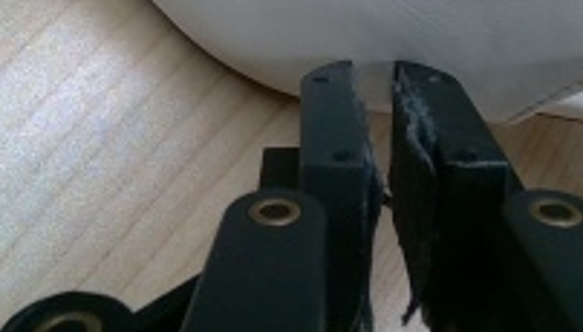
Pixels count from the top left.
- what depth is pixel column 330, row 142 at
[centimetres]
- I'd say 7.8 cm.
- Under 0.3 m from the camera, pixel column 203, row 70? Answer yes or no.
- Yes.
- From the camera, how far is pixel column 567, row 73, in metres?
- Pixel column 567, row 73 sits about 0.087 m away.
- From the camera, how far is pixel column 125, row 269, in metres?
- Pixel column 125, row 269 sits about 0.109 m away.
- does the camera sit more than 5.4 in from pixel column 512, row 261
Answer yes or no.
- No.
